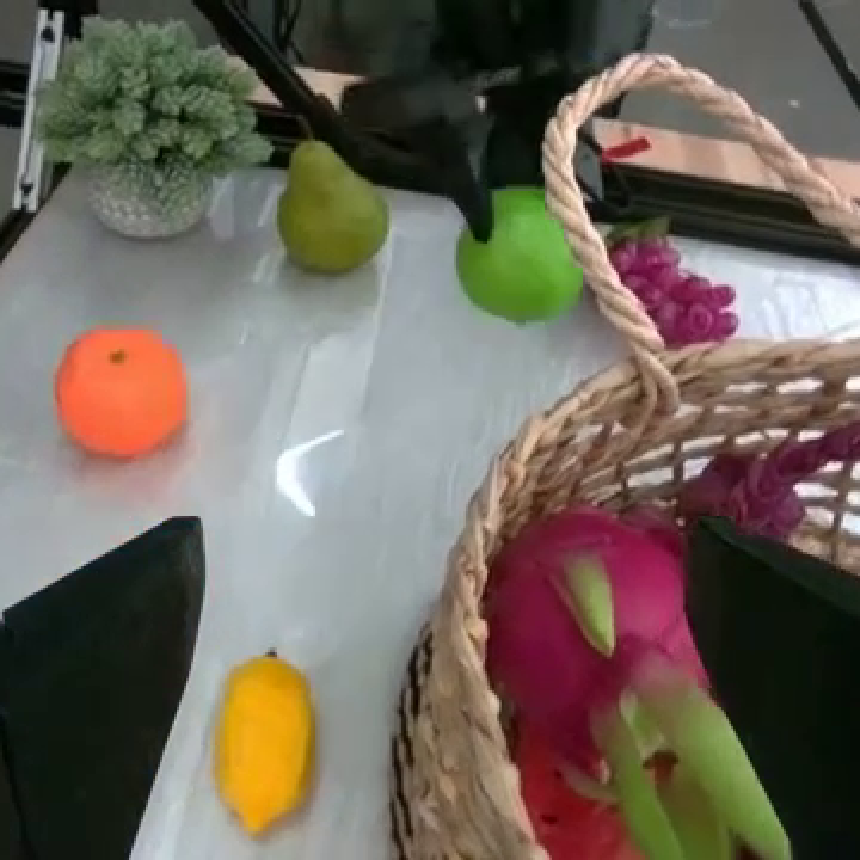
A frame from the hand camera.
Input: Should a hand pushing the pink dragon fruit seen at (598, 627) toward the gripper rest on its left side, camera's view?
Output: No
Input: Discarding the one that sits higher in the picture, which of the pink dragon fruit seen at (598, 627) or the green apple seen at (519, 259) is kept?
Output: The pink dragon fruit
